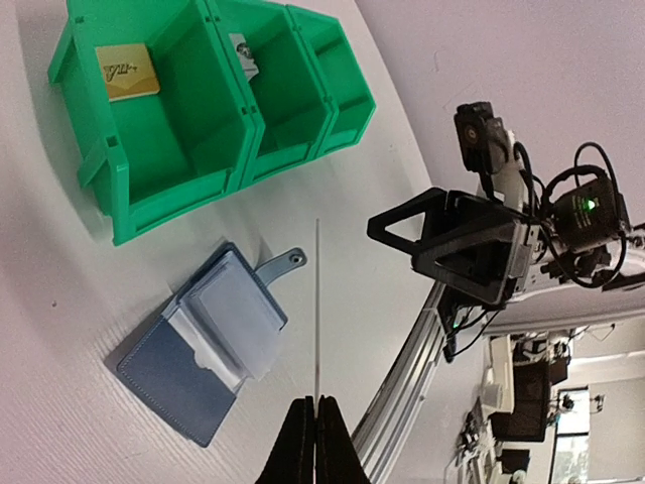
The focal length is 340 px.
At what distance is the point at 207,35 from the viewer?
0.24 metres

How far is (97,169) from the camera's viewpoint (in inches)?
7.56

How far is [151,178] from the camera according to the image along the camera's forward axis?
265mm

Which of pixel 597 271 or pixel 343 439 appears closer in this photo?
pixel 343 439

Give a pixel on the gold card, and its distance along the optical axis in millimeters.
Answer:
[128, 73], 249 millimeters

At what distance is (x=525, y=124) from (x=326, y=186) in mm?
524

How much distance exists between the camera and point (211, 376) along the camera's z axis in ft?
0.87

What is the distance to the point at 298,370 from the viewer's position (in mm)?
355

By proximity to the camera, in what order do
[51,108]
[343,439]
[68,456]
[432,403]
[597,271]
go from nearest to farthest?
1. [343,439]
2. [68,456]
3. [51,108]
4. [597,271]
5. [432,403]

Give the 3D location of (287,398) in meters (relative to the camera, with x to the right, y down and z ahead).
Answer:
(-0.026, 0.172, 0.335)

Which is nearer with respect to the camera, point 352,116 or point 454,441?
point 352,116

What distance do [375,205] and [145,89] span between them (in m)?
0.39

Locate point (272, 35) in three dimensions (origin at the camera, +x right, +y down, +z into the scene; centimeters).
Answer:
(-4.5, -22.2, 33.8)

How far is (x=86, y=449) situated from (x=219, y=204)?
0.24m

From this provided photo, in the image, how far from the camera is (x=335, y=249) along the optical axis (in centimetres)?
44.4

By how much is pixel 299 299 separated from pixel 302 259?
0.06 meters

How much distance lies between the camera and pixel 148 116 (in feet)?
0.88

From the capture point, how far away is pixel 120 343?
0.22 meters
